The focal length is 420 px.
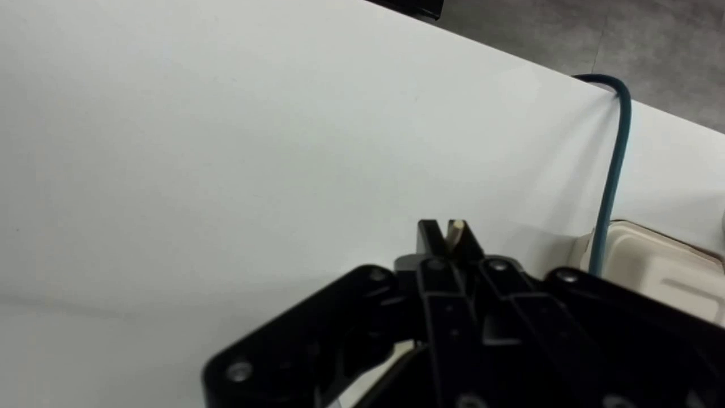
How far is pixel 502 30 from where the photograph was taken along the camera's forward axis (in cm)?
122.3

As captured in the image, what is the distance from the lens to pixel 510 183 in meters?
0.350

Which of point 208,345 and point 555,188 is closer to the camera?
point 208,345

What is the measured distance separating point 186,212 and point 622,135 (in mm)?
344

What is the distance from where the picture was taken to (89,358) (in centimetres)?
29.3

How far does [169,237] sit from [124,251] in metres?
0.031

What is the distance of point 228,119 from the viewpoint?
0.297 meters

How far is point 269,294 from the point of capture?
315 mm

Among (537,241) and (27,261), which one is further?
(537,241)

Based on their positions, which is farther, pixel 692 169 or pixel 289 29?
pixel 692 169

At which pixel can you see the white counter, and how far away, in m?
(215, 148), 0.297 m

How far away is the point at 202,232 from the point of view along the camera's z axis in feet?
0.986

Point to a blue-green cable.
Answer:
(614, 165)

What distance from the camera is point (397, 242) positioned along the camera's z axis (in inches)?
13.10

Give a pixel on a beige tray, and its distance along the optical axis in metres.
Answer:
(668, 277), 0.308 metres

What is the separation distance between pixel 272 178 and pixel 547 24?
1245 millimetres

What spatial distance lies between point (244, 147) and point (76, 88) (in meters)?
0.112

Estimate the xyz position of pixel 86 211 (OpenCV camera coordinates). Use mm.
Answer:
(-190, 4, 283)

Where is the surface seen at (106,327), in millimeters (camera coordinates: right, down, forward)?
(-183, 86, 293)

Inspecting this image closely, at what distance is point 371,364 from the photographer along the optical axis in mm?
118
